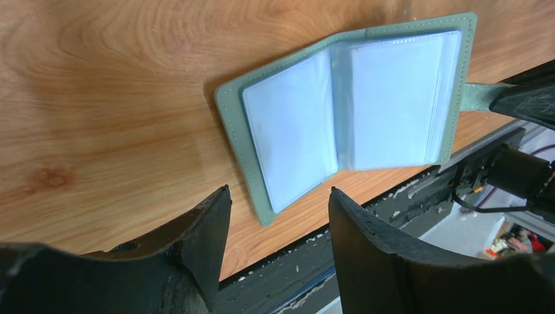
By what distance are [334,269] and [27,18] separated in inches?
11.48

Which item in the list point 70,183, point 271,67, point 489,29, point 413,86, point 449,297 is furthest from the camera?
point 489,29

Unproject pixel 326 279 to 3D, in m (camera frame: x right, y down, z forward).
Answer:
(0.045, 0.123, 0.289)

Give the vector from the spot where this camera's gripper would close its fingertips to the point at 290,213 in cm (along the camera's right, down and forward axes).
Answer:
(0.8, 2.4, 6.7)

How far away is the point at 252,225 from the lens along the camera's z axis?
198mm

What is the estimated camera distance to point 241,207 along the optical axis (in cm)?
18.4

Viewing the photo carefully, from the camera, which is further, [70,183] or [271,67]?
[271,67]

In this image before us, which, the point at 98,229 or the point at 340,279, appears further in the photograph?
the point at 98,229

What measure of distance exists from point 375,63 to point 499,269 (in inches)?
5.78

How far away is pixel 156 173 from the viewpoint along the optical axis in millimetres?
142

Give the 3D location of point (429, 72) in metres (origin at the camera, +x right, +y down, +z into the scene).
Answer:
(0.086, -0.051, 0.166)

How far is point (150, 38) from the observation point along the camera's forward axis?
115 millimetres

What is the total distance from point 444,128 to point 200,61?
15.8 centimetres

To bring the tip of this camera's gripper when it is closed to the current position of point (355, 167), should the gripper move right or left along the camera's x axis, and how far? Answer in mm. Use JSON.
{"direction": "right", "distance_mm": 55}

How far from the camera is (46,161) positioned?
11.3cm

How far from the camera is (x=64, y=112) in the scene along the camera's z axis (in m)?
0.11

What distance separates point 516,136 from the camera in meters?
0.45

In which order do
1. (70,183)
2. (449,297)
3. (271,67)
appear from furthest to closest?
(271,67) → (70,183) → (449,297)

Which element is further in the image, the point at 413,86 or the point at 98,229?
the point at 413,86

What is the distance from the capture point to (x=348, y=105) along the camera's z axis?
0.18 m

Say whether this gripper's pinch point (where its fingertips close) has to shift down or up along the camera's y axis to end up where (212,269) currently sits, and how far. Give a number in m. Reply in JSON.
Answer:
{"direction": "down", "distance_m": 0.024}

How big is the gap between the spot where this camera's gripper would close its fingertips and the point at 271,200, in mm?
38

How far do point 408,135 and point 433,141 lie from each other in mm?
19

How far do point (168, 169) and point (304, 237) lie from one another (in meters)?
0.14

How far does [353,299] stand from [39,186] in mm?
131

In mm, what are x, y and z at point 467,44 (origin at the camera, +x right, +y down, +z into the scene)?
(104, -65, 157)

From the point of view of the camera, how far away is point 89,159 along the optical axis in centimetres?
12.1
